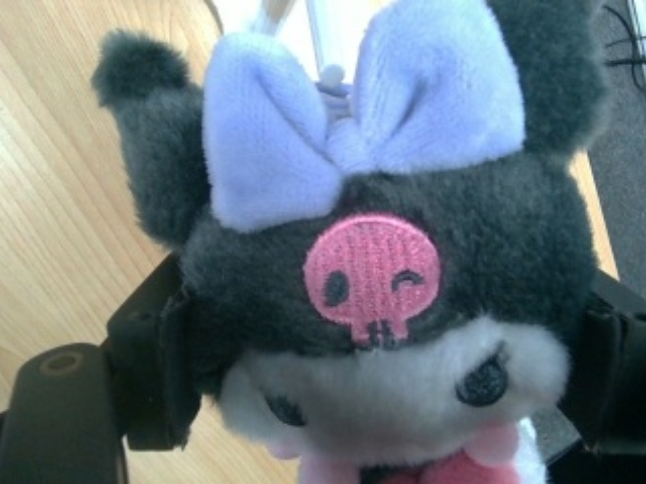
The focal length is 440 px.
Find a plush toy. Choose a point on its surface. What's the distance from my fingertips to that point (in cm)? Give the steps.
Where the fingertips would meet: pixel (363, 267), depth ≈ 11.2 cm
Plush toy: pixel (366, 208), depth ≈ 6.3 cm
Ahead = object depth - fingertip depth = 6.3 - 11.2 = -4.9 cm
Right of the fingertips ≈ -0.3 cm
Down from the fingertips ≈ -1.1 cm
Total distance = sqrt(ahead^2 + right^2 + down^2) = sqrt((-4.9)^2 + (-0.3)^2 + (-1.1)^2) = 5.0 cm
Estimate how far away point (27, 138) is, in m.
0.295
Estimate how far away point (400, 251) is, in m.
0.063
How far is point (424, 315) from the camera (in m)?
0.065
